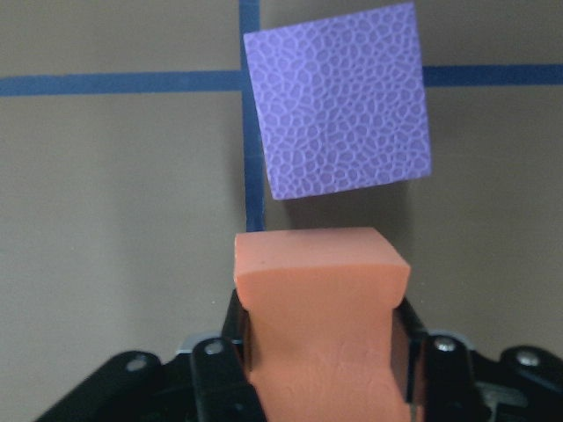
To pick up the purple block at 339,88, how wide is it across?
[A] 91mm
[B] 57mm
[B] 57mm
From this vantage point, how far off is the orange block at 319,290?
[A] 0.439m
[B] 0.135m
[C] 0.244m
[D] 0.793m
[B] 0.135m
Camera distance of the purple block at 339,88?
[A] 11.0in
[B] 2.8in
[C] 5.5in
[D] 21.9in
[C] 5.5in
